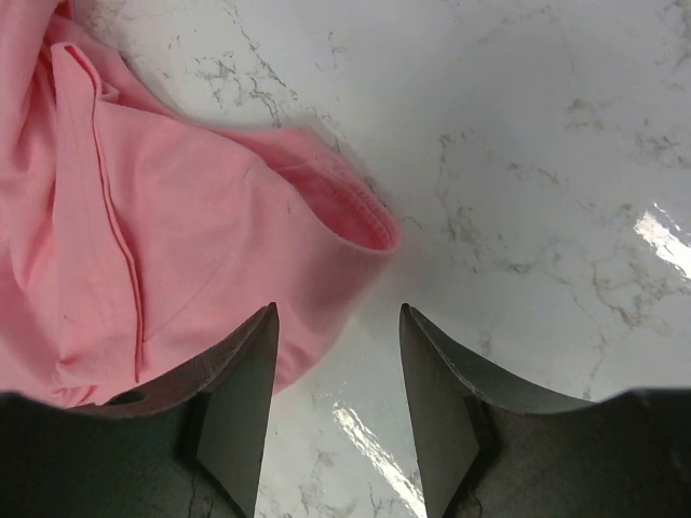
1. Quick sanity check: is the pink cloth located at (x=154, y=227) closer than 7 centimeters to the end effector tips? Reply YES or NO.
NO
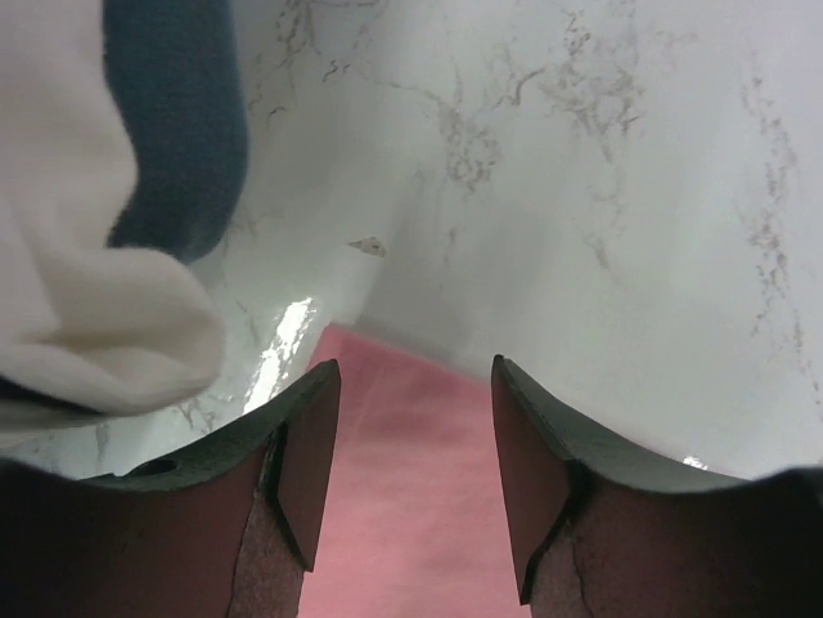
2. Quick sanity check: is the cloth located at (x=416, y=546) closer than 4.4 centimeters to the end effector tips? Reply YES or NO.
NO
